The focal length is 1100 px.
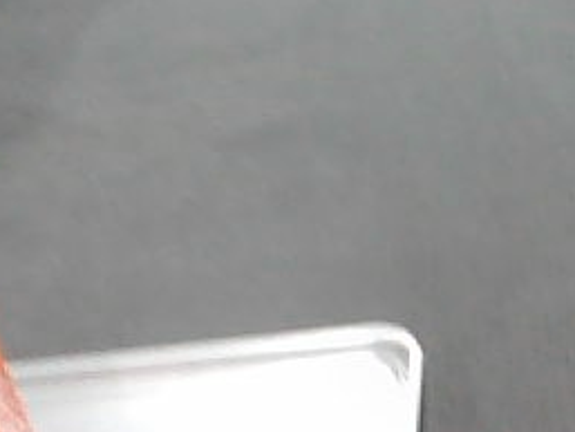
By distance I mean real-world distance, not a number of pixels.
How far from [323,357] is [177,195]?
16.7 centimetres

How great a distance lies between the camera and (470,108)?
558 mm

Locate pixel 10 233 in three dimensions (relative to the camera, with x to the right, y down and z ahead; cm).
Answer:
(-12.4, 0.9, 52.7)

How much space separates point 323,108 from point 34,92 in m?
0.191

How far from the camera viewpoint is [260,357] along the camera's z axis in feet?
1.285

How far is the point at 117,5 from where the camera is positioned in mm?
811

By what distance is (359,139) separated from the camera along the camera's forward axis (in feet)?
1.808

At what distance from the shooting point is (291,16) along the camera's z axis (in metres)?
0.729

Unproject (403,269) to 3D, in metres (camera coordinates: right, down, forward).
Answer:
(0.046, 0.021, 0.436)

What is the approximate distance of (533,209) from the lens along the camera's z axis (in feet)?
1.501

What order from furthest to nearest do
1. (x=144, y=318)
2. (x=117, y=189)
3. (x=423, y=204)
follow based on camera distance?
(x=117, y=189) → (x=423, y=204) → (x=144, y=318)

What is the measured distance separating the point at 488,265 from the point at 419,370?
0.258 ft

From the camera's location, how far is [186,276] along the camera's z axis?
46.5 centimetres

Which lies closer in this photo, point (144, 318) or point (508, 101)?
point (144, 318)

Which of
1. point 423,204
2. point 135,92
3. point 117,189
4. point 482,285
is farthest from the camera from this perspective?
point 135,92

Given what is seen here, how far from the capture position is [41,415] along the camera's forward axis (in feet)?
1.289

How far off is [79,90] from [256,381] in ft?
1.109

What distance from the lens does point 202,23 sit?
2.448 feet

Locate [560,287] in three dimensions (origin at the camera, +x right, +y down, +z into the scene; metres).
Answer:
(0.101, 0.026, 0.403)

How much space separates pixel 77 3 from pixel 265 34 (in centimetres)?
18.6

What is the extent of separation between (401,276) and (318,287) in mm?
33

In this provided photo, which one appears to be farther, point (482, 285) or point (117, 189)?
point (117, 189)

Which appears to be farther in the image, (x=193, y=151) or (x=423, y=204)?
(x=193, y=151)
